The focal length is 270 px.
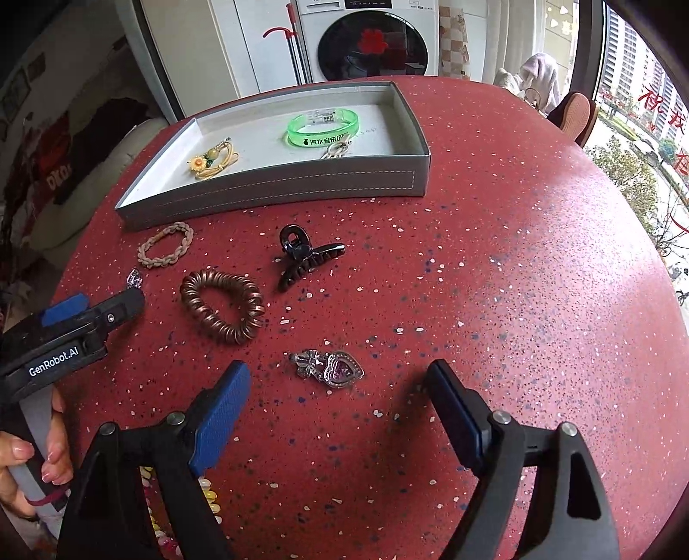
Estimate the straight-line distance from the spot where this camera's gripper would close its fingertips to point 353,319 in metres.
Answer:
0.03

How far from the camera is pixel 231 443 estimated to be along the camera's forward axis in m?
0.11

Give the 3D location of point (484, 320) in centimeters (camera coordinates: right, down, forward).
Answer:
(8.1, 1.5, 12.9)

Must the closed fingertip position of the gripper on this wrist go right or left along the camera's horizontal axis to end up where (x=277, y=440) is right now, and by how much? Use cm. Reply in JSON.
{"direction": "left", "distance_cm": 3.0}

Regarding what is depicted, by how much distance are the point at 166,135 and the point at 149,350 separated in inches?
19.15

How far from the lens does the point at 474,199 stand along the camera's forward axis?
176mm

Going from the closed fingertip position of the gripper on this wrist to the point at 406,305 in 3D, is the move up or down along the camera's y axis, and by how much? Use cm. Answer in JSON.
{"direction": "up", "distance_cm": 3.1}

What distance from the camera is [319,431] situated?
113 mm

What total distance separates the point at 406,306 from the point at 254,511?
13.6 centimetres

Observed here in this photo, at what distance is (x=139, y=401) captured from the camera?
12.7 centimetres

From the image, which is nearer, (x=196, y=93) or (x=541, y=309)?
(x=541, y=309)

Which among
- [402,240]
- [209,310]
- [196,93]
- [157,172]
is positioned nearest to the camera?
[209,310]

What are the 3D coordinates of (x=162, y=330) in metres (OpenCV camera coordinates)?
(-0.119, 0.025, 0.152)

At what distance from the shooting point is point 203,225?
198mm

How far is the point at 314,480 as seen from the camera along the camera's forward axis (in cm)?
10.1

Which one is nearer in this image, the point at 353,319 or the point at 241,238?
the point at 353,319

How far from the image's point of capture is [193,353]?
14.1cm

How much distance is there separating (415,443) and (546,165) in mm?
300

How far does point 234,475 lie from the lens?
0.341 ft

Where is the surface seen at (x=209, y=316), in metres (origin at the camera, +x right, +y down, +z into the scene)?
(-0.070, 0.013, 0.134)

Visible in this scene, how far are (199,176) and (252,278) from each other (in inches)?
6.41

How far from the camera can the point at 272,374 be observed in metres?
0.13

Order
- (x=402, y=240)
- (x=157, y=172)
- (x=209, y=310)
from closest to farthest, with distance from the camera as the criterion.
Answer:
(x=209, y=310) → (x=402, y=240) → (x=157, y=172)

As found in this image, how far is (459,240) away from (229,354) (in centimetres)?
15.8

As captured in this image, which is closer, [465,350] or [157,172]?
[465,350]

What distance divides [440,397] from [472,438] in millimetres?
30

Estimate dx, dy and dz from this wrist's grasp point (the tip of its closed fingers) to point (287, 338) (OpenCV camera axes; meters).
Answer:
(-0.028, -0.013, 0.010)
